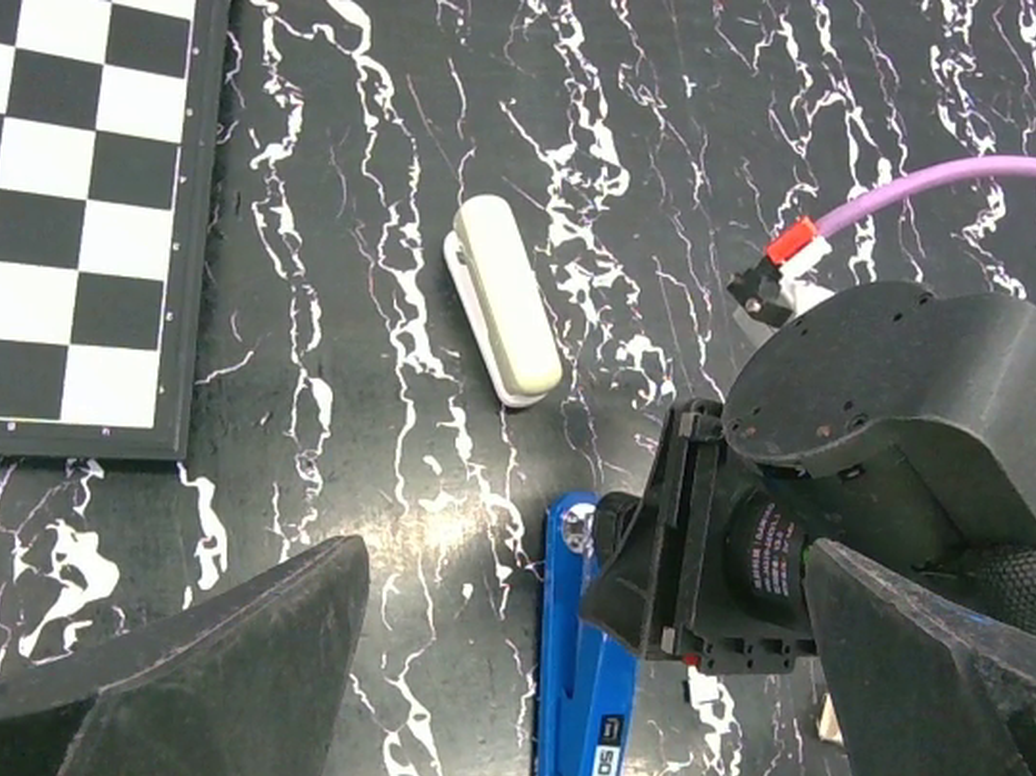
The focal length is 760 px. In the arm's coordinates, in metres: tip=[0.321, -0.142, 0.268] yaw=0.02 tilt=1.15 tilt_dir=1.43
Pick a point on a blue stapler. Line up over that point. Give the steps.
Blue stapler: pixel (585, 692)
Going straight down, the gripper lands at: (415, 617)
Gap right in the image ≈ 0.075 m
Gap up in the image ≈ -0.035 m
Image right, in the arm's axes = (cos(yaw), sin(yaw)) = (cos(0.02), sin(0.02)) = (1.000, 0.020)
Image up, in the arm's axes = (-sin(yaw), cos(yaw)) = (-0.020, 1.000)
Move = gap right · image right + gap up · image up = 0.075 · (1.000, 0.020) + (-0.035) · (-0.020, 1.000) = (0.076, -0.034) m
New position = tip + move = (0.321, -0.142) + (0.076, -0.034) = (0.397, -0.176) m
Distance to move = √(0.076² + (-0.034)²) = 0.083 m
Lined up already (within 0.02 m)? 0.083 ≥ 0.02, so no
